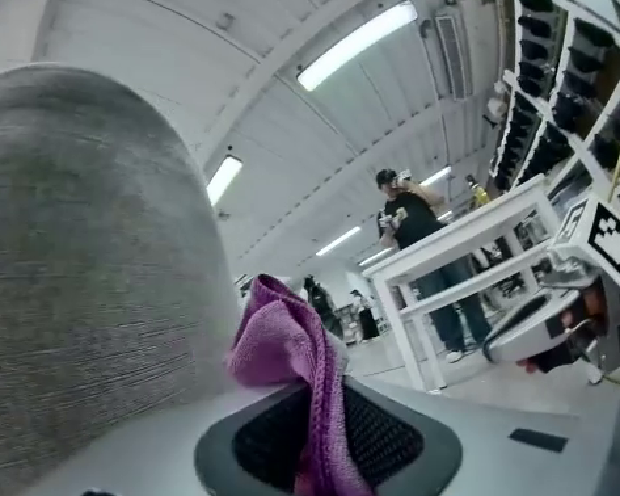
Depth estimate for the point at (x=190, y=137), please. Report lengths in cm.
194.0 centimetres.
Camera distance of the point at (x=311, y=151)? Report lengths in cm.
Roughly 275.0 centimetres from the viewpoint.
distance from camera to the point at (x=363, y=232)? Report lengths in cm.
Depth: 559.8 centimetres.
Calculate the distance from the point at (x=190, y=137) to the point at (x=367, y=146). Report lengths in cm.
It comes to 243.5 centimetres.
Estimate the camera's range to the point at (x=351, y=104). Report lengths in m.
The camera is 2.230 metres from the point at (x=351, y=104).
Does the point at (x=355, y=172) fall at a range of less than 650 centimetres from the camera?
yes
